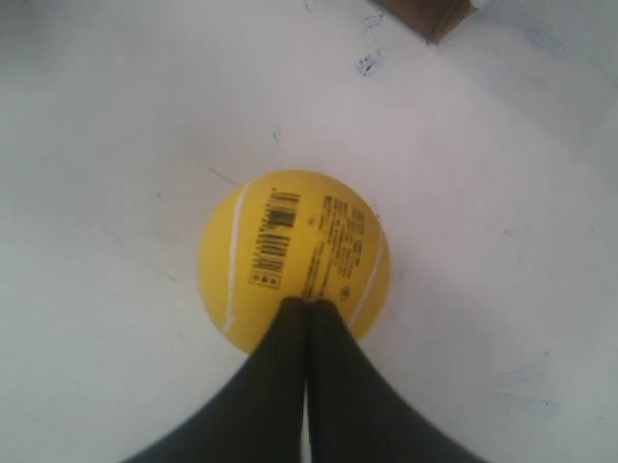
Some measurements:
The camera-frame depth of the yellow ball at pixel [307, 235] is 0.126 metres.
